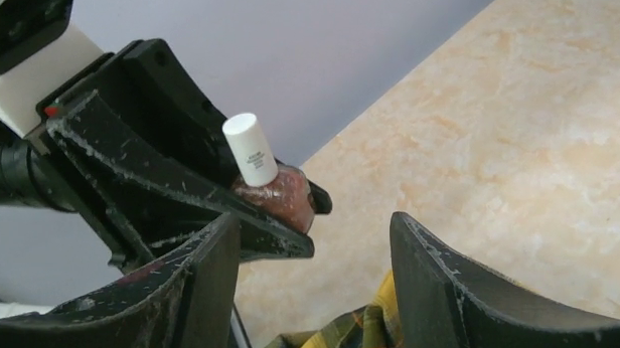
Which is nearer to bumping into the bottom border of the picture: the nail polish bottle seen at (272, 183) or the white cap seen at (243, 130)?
the nail polish bottle
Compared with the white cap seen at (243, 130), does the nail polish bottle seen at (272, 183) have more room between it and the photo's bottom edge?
no
